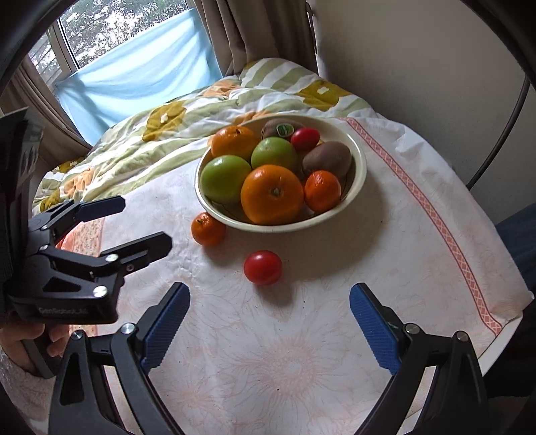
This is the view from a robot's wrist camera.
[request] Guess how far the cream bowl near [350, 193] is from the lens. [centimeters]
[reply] approximately 18.0 cm
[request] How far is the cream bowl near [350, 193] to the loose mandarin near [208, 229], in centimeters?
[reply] approximately 14.0 cm
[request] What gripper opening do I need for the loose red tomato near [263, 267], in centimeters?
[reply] approximately 3.4 cm
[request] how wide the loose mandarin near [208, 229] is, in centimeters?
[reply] approximately 3.8 cm
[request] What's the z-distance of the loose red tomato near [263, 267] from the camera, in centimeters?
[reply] approximately 17.0 cm
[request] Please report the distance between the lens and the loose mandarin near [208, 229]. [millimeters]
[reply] approximately 195 mm
